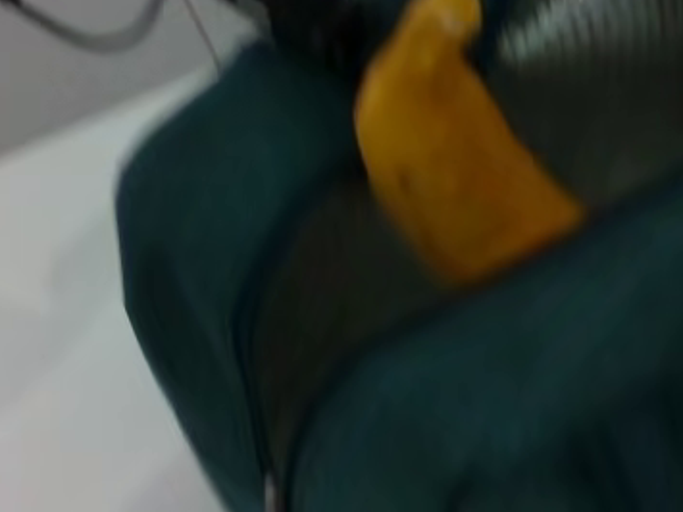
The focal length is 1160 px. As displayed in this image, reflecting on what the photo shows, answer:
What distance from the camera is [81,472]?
508 millimetres

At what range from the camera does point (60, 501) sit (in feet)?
1.636

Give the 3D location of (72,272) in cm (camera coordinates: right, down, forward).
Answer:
(-14.1, 0.8, 62.5)

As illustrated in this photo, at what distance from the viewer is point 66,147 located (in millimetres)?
730

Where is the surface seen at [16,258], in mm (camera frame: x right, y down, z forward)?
(-176, 1, 651)

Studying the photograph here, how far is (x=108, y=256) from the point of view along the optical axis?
62.5cm

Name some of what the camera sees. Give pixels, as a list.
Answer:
- banana (451, 151)

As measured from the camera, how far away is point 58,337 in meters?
0.586

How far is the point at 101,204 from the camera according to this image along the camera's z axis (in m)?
0.668

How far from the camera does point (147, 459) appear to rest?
19.70 inches

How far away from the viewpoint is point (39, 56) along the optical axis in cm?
150.5
